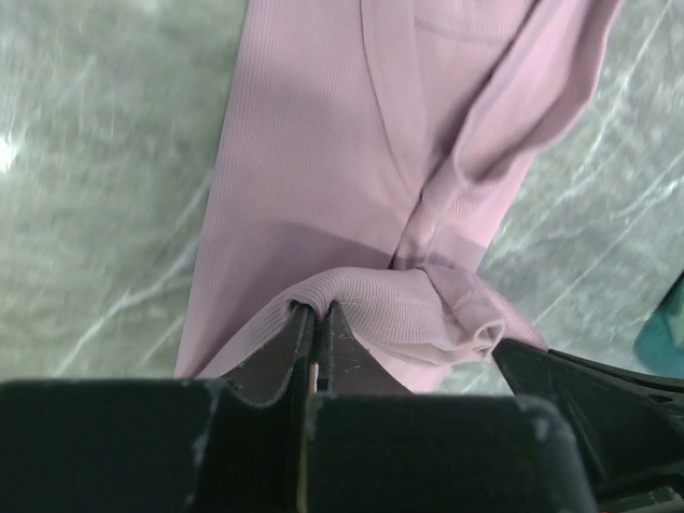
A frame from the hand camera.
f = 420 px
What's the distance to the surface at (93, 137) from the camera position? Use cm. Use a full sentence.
From where the picture was taken, the surface at (93, 137) is about 15.7 centimetres away.
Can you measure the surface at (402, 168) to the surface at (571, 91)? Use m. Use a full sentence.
As the crow flies, the surface at (402, 168) to the surface at (571, 91) is 0.117 metres.
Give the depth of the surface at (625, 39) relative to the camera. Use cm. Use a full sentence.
Relative to the camera, the surface at (625, 39) sits at a depth of 26.3 centimetres.
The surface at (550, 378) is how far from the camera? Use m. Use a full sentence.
The range from the camera to the surface at (550, 378) is 0.216 metres.
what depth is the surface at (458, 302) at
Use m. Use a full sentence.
Along the camera's viewing axis, the surface at (458, 302) is 0.209 metres out.
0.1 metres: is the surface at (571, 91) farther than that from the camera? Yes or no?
Yes.
